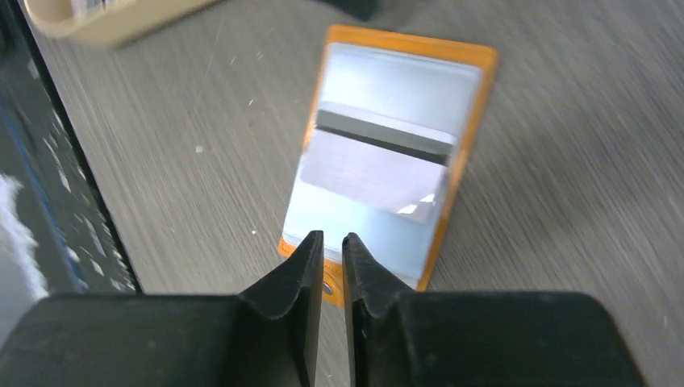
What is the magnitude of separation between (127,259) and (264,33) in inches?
8.91

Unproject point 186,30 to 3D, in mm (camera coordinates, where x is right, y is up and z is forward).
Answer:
(-117, 130, 268)

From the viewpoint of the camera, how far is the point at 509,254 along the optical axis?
20.2 cm

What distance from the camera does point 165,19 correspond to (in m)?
0.264

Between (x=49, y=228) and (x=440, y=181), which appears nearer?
(x=440, y=181)

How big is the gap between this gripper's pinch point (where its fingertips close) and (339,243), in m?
0.075

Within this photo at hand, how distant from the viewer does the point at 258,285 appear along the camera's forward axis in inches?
3.48

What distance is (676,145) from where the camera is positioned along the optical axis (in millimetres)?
173

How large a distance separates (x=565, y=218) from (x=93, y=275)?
38.1 centimetres

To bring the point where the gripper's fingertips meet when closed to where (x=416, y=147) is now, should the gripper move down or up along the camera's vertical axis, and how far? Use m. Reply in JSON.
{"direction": "up", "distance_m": 0.047}

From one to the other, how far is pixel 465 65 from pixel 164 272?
276 millimetres

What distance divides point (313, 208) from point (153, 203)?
151mm

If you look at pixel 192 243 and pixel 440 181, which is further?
pixel 192 243

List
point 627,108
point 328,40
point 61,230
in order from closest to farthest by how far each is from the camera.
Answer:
point 627,108
point 328,40
point 61,230

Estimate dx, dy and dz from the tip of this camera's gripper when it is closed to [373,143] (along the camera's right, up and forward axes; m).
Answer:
(0.025, 0.052, 0.064)

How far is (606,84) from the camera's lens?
0.594ft

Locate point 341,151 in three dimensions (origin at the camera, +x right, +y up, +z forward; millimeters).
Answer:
(2, 29, 221)

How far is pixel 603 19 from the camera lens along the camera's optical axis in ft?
0.589

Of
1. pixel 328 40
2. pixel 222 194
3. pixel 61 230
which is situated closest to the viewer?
pixel 328 40

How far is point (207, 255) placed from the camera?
276 mm

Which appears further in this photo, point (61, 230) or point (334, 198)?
point (61, 230)

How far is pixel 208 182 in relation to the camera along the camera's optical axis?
0.888ft

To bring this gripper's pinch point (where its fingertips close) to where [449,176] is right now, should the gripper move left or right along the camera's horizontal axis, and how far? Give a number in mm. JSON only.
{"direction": "right", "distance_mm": 68}

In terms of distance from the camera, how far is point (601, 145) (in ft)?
0.602

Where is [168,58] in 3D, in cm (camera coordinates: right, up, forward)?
(-13.5, 11.1, 27.6)

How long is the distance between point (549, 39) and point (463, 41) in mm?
45

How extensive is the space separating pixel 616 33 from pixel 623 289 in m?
0.135
